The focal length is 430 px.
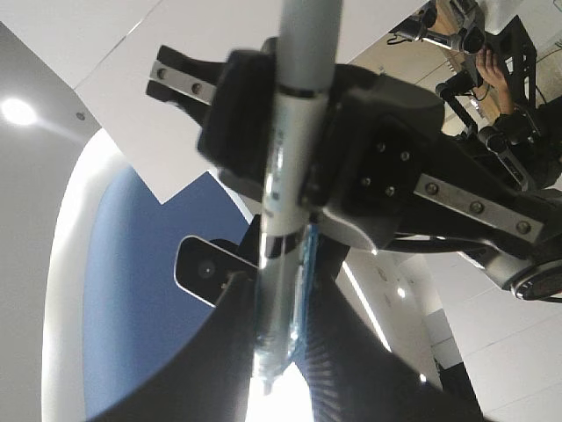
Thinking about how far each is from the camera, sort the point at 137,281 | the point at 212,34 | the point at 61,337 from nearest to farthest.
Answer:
the point at 212,34, the point at 61,337, the point at 137,281

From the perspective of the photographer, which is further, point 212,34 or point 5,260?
point 5,260

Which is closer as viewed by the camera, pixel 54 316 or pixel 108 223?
pixel 54 316

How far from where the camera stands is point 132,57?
107.3 centimetres

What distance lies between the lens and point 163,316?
7.216 ft

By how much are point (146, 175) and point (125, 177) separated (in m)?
1.228

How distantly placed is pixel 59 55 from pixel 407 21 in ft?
3.334

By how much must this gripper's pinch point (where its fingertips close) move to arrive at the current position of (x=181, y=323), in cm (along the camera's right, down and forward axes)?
(-53.5, 65.2, 216.1)

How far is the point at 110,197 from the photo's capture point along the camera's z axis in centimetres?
225.8

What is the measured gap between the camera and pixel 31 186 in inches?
100.25

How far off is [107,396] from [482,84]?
6.992 feet

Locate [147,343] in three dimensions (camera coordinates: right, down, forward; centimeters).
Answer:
(-64.7, 70.8, 206.4)

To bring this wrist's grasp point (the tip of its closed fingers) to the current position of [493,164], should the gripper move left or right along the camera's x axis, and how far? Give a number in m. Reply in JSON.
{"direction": "right", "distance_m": 0.752}

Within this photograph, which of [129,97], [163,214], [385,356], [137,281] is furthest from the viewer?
[163,214]

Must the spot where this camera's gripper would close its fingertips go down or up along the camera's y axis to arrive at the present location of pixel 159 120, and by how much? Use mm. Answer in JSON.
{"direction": "up", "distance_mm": 217}

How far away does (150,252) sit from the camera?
89.26 inches

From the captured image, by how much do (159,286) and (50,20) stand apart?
4.893 feet

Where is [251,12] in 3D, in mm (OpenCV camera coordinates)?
(-72, -415, 989)

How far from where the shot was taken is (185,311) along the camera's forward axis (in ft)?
7.674

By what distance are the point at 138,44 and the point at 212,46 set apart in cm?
18.9

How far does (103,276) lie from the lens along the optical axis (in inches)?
80.59

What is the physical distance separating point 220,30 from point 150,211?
153.9 centimetres

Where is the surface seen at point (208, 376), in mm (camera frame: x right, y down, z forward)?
(-12, 30, 71)

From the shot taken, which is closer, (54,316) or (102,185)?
(54,316)

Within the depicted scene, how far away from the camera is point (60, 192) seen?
8.661ft

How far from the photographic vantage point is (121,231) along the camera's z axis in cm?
217.7

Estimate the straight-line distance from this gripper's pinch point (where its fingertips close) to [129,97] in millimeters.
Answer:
1099
